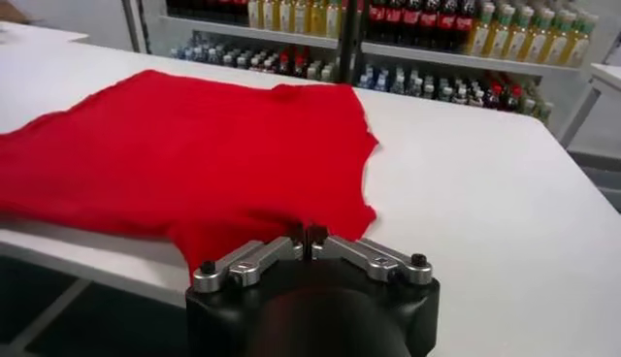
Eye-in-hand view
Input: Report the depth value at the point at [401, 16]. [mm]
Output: Approximately 1330 millimetres.
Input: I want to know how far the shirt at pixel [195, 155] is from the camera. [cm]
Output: Roughly 45.8 centimetres.
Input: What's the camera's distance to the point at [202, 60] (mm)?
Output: Looks like 1603 millimetres.
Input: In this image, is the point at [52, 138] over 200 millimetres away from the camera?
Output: Yes
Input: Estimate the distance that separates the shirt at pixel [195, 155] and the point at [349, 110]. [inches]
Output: About 11.7 inches.
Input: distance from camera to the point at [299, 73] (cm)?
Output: Approximately 152.8 centimetres.
